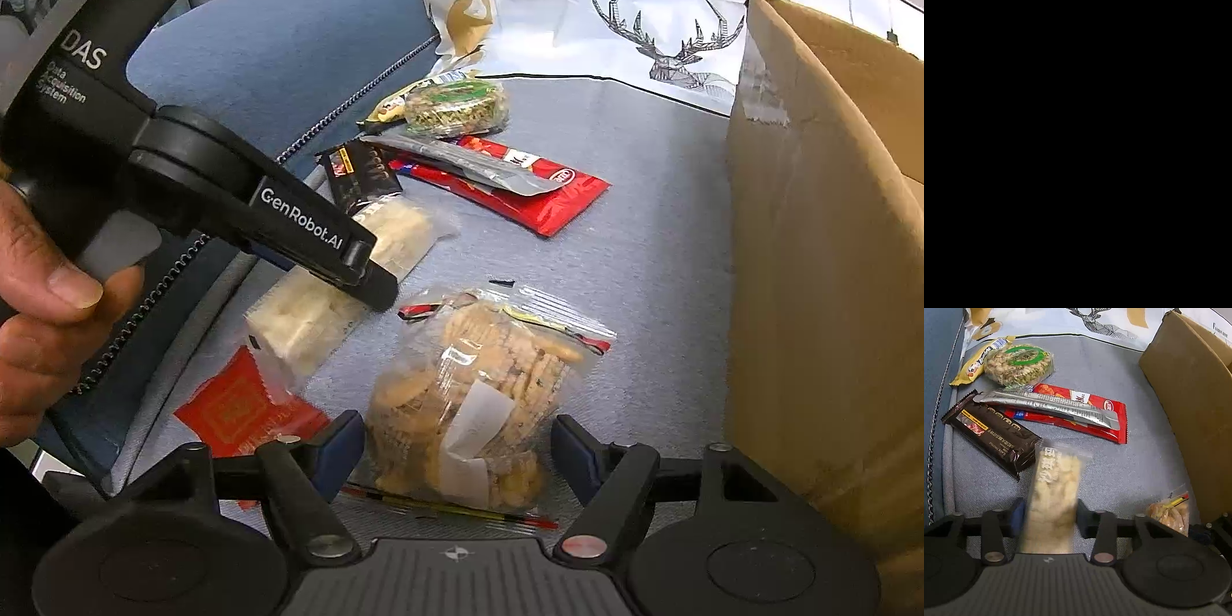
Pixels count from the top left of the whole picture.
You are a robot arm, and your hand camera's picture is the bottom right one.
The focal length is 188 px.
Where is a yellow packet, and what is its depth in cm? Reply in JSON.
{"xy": [975, 365], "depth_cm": 20.8}
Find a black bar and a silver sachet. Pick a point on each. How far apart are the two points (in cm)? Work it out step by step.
Black bar: pixel (995, 433), depth ≈ 17.7 cm
Silver sachet: pixel (1050, 405), depth ≈ 19.0 cm
Offset across the image ≈ 6.2 cm
Depth offset = 19.0 - 17.7 = 1.3 cm
Distance = √(offset across the image² + depth offset²) = √(6.2² + 1.3²) = 6.3 cm
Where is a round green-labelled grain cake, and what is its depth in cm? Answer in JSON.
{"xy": [1020, 363], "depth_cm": 20.1}
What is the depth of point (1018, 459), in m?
0.17
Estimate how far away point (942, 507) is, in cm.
14.5
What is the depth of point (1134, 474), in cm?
19.3
